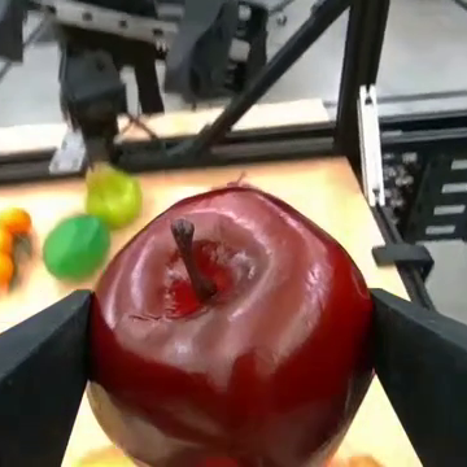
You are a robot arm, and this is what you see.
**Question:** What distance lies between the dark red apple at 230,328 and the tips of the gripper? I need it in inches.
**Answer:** 1 inch from the fingertips.

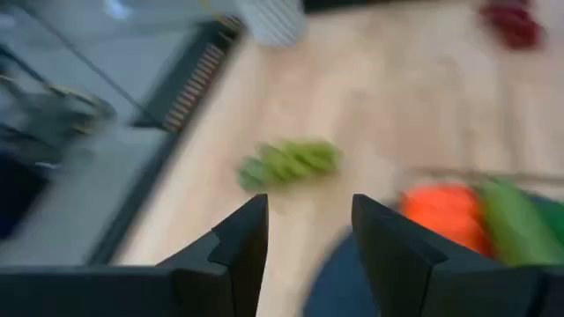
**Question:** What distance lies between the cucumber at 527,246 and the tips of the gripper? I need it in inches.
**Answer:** 7 inches from the fingertips.

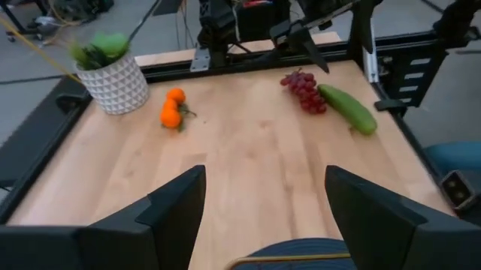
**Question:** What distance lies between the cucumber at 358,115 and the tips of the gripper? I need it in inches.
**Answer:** 16 inches from the fingertips.

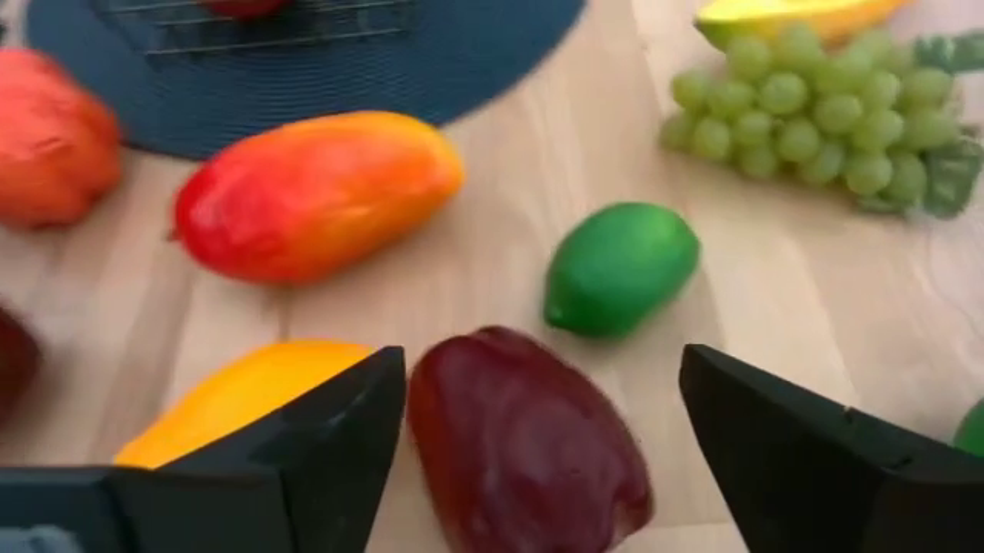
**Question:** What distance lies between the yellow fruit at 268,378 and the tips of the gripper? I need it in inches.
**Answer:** 4 inches from the fingertips.

